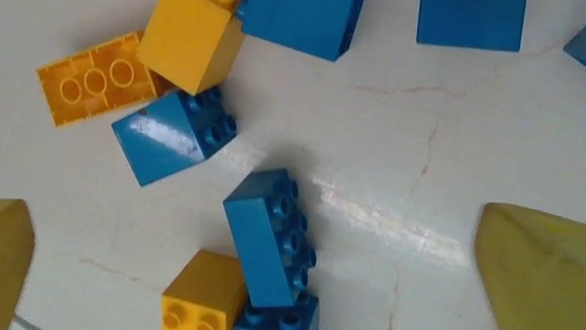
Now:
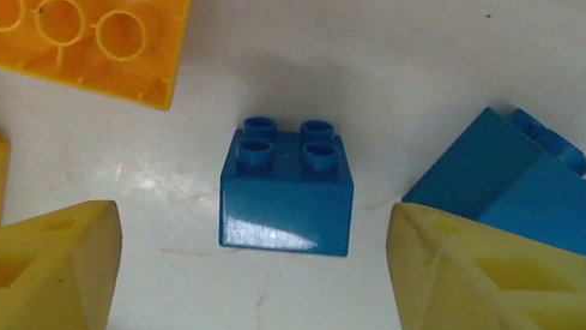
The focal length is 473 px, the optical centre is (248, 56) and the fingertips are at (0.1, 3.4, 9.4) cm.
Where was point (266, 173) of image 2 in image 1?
out of view
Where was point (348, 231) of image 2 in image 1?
[520, 31]
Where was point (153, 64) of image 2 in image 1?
out of view
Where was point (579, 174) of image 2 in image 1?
out of view
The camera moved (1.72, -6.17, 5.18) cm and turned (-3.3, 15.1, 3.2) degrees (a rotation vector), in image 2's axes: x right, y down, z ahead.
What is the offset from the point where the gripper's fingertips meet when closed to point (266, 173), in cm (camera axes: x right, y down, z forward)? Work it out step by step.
In image 1: out of view, so can't triangulate
Estimated depth ≈ 11.3 cm
Right of the camera = (x - centre x) × depth / focal length = (266 - 248) × 11.3 / 473 = 0.4 cm
Down from the camera = (y - centre y) × depth / focal length = (173 - 56) × 11.3 / 473 = 2.8 cm
Offset = (right, down, depth) - fingertips = (0.4, 2.8, 11.3) - (0.1, 3.4, 9.4) = (0.3, -0.6, 1.9) cm
Is that point where the fingertips would close? no
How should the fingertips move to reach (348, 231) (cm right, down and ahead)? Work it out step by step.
In image 1: (520, 31)
Lens distortion: small
Without the rotation = (520, 31) rotated by (3.3, -15.1, -3.2) degrees = (372, -3)
Disparity in y = -3 - 231 = -234 px
Pixels from centre = -3 - 56 = -59 px
Depth = (focal length × move down - pixels from centre × move ahead) / disparity = (473 × (-6.17) - (-59) × 5.18) / (-234) = (-2918.41 - (-305.62)) / (-234) = -2612.79 / (-234) = 11.2 cm
Right of the camera = (x - centre x) × depth / focal length = (348 - 248) × 11.2 / 473 = 2.4 cm
Down from the camera = (y - centre y) × depth / focal length = (231 - 56) × 11.2 / 473 = 4.1 cm
Offset = (right, down, depth) - fingertips = (2.4, 4.1, 11.2) - (0.1, 3.4, 9.4) = (2.3, 0.7, 1.8) cm
Is that point where the fingertips would close? maybe
